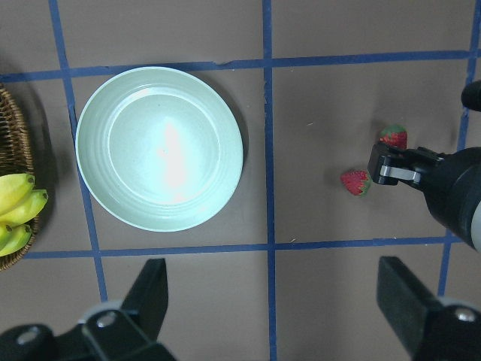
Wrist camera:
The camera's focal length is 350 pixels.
Query: Please work out how wide the strawberry at <356, 180> is.
Result: About 1.3 in
Query: What's the depth to the strawberry at <356, 180>?
Result: About 16.8 in
